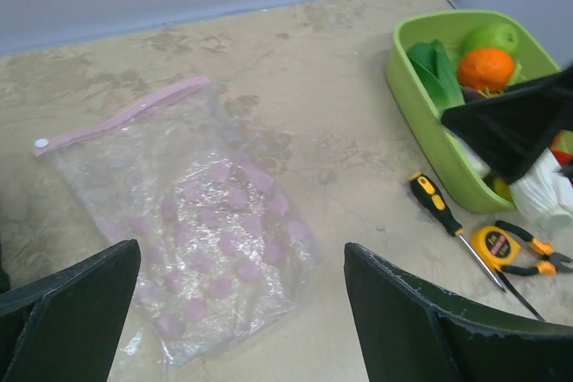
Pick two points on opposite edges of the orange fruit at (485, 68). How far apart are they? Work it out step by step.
Real span ≈ 6.8 cm
Edges: (479, 89), (492, 48)
Span in the image = √((492 - 479)² + (89 - 48)²) = 43 px
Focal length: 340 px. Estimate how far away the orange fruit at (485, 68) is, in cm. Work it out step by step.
Distance = focal length · real span / span in the image = 340 · 6.8 / 43 = 53.8 cm
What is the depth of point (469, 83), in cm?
58.2
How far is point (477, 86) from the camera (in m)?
0.576
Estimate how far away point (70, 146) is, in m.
0.460
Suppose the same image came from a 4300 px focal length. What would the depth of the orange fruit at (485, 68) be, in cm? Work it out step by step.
Distance = focal length · real span / span in the image = 4300 · 6.8 / 43 = 680.0 cm
